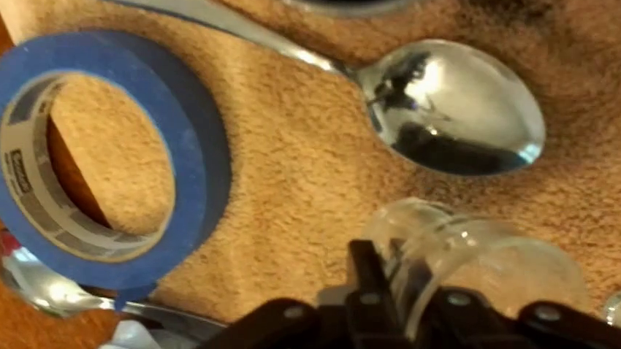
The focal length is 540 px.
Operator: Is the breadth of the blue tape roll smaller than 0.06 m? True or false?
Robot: False.
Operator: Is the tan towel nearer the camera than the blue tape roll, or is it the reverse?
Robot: The tan towel.
